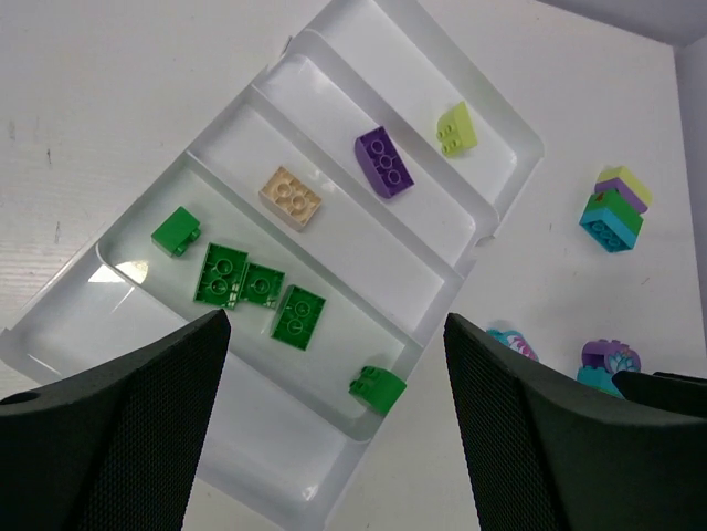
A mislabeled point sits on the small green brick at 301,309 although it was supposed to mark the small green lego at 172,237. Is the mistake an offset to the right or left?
right
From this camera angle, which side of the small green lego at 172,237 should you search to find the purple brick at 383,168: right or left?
right
